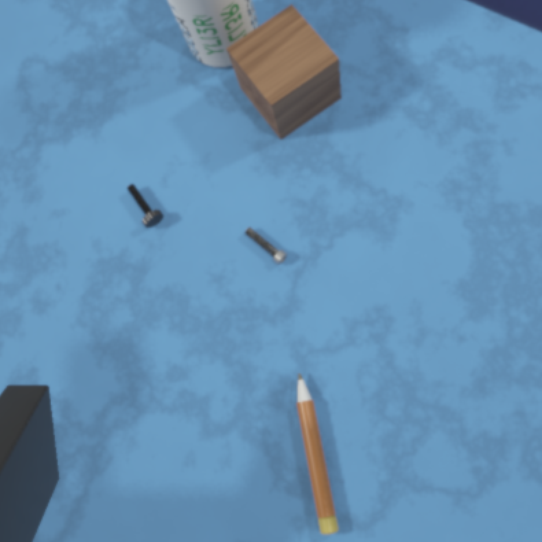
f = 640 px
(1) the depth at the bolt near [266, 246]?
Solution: 413mm
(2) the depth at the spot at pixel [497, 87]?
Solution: 424mm
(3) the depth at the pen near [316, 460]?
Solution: 376mm
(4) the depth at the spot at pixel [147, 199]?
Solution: 439mm
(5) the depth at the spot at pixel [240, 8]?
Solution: 402mm
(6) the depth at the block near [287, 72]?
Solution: 390mm
